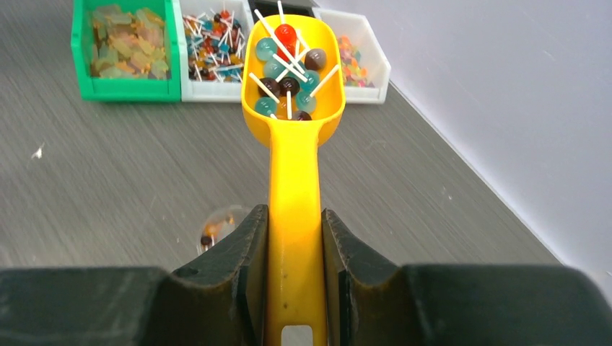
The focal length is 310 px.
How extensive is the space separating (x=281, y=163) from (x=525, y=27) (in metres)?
0.560

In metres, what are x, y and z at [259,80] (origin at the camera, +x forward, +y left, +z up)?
(0.190, 0.026, 0.059)

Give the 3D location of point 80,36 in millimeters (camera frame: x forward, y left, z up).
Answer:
(378, 271, 172)

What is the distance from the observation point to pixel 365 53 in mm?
614

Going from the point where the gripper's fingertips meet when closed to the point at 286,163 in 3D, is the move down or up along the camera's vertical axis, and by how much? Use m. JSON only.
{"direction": "up", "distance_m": 0.024}

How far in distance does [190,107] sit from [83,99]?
0.136m

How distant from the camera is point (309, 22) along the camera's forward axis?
21.9 centimetres

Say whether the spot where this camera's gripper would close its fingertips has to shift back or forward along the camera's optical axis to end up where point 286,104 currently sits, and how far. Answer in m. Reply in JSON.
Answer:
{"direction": "forward", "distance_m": 0.043}

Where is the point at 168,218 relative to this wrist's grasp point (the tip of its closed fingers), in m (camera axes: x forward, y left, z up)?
(0.240, 0.164, -0.034)

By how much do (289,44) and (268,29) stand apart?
18mm

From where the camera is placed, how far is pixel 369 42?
601mm

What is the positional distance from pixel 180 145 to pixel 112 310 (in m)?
0.443

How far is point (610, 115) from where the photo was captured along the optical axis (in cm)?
46.9

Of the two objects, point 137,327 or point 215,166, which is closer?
point 137,327

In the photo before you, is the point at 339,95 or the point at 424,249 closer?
the point at 339,95

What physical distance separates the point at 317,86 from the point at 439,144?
0.511 m

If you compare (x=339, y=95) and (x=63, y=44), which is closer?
(x=339, y=95)

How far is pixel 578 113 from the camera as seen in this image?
49.4cm

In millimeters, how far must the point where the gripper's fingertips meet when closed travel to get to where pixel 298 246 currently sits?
34

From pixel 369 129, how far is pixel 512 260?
1.157ft

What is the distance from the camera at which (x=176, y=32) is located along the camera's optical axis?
433 mm

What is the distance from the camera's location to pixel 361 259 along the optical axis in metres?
0.083

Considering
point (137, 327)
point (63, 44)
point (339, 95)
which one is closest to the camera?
point (137, 327)

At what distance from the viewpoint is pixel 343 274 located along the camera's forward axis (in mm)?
71

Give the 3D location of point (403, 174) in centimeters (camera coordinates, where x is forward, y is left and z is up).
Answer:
(55.9, -18.2, 0.4)

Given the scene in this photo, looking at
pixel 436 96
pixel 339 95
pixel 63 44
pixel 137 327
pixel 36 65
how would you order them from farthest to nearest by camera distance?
pixel 436 96, pixel 63 44, pixel 36 65, pixel 339 95, pixel 137 327

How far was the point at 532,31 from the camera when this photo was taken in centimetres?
48.7
